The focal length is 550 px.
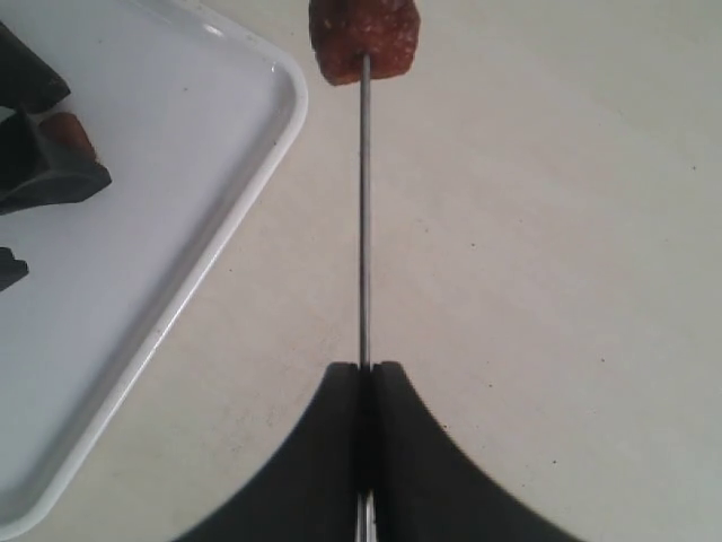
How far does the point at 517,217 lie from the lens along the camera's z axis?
264 millimetres

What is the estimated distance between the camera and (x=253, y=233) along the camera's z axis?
26.4 centimetres

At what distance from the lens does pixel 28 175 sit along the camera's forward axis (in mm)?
210

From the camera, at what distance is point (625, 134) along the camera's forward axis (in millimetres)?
270

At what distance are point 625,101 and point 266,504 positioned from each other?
0.269 meters

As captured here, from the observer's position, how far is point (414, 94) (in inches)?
10.82

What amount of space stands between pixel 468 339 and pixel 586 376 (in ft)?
0.178

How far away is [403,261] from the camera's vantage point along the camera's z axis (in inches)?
10.27

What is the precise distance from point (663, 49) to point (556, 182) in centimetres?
8.8

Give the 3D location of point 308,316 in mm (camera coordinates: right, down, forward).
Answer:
(-23, 31, 257)

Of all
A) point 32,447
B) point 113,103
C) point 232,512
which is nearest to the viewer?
point 232,512

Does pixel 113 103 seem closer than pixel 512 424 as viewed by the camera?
No

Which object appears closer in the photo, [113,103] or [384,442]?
[384,442]

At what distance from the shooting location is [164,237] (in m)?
0.263

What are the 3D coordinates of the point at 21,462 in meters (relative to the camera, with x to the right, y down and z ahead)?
(-0.148, 0.094, 0.247)

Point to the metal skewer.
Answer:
[363, 226]

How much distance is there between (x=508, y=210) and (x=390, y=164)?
6.0 centimetres

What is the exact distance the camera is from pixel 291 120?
26.4cm
